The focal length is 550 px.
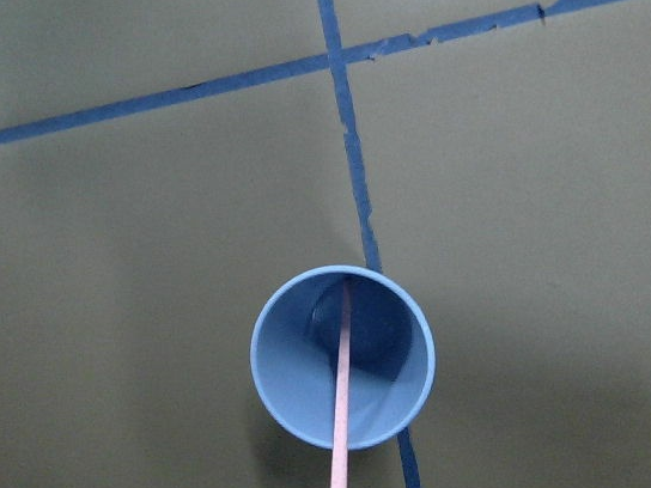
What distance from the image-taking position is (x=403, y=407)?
26.0cm

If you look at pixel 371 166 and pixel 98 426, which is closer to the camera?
pixel 371 166

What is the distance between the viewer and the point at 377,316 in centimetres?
35.0

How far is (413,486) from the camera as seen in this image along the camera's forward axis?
35.5cm

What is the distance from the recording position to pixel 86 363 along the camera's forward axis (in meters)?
0.381

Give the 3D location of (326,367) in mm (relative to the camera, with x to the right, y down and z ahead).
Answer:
(0, 75, 334)

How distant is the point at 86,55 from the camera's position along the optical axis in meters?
0.372

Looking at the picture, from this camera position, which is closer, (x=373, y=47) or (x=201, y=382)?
(x=373, y=47)

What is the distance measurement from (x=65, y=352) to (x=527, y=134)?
1.109 feet

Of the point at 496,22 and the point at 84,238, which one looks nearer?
the point at 496,22

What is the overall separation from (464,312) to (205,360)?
173mm

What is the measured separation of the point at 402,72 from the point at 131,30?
0.596 ft

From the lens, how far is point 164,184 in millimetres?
369

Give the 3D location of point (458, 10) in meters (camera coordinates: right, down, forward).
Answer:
(0.082, -0.144, 0.340)

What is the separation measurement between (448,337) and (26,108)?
1.056ft

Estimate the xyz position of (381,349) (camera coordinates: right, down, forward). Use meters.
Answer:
(0.035, 0.067, 0.350)

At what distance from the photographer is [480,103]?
1.119ft

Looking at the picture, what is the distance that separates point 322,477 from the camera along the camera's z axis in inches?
14.29

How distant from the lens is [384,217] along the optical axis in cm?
35.2

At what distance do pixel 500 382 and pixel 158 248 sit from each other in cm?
23.8

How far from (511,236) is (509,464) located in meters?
0.144
